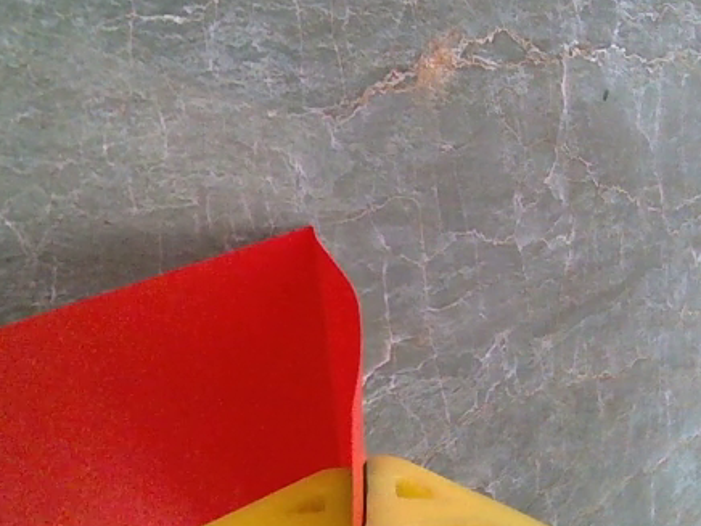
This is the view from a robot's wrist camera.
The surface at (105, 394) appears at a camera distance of 113 mm.
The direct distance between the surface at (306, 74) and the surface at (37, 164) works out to 58 mm.
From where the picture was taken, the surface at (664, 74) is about 248 mm away.
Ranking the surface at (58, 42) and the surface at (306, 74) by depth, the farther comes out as the surface at (306, 74).
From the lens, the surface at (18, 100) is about 102 mm away.
